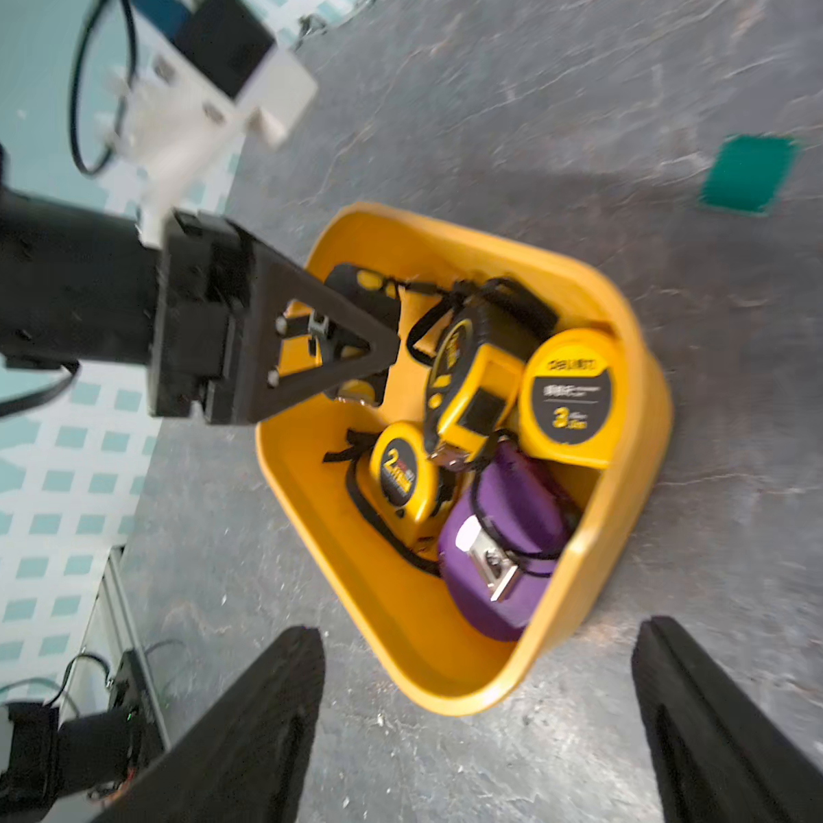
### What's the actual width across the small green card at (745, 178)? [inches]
~1.2 in

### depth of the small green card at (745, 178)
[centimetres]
~19.3 cm

